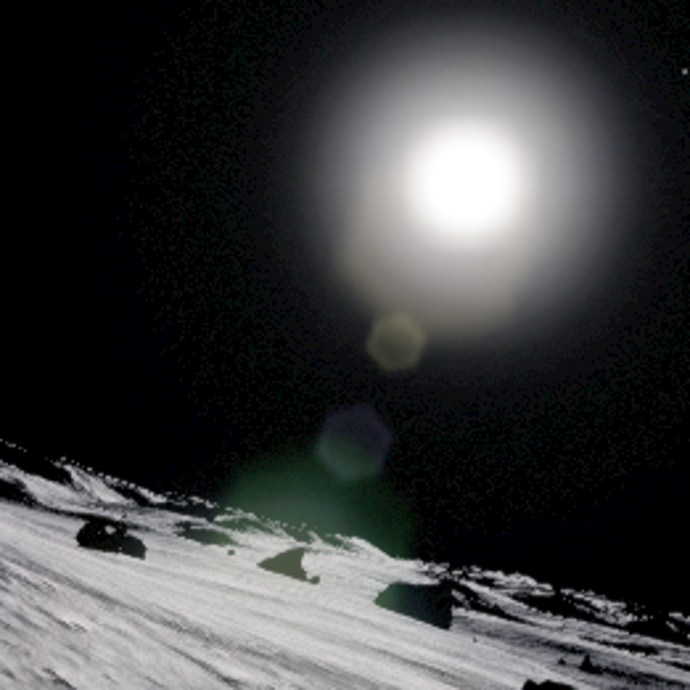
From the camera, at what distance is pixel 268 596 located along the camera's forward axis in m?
60.2

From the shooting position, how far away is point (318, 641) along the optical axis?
3549cm

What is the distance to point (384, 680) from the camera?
92.3ft

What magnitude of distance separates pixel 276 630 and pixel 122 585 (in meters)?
7.60

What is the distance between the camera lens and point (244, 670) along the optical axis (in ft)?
65.2

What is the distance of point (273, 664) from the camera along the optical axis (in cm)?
2245

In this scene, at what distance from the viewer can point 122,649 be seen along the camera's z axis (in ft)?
55.5

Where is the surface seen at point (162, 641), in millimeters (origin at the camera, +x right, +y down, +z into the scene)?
(-4160, 6954, 19353)

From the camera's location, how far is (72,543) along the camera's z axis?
57.2 meters

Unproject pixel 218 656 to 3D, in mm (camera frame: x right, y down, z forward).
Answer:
(-3038, 7716, 20329)

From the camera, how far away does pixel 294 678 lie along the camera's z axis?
21544 millimetres

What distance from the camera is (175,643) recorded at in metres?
19.8

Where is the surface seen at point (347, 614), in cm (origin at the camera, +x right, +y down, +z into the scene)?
(35, 2085, 6318)
